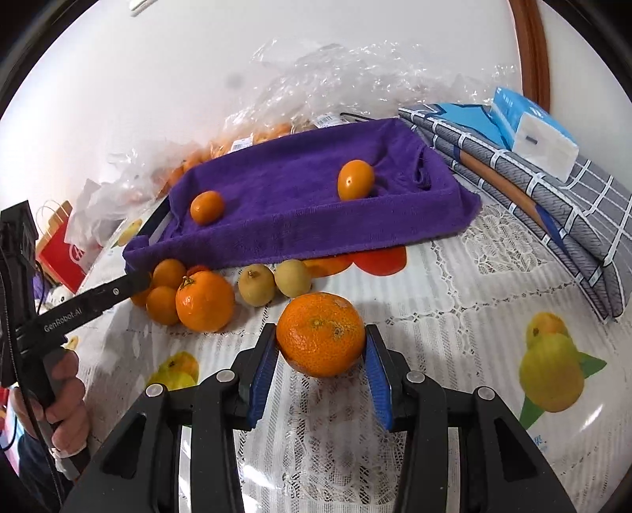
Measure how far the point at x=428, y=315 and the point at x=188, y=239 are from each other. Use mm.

About 188mm.

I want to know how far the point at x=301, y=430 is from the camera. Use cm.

About 10.2cm.

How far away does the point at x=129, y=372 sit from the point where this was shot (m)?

About 0.144m.

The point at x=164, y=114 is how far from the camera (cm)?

About 39.4cm.

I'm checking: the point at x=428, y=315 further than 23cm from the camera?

No.

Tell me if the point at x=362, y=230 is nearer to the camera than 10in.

Yes.

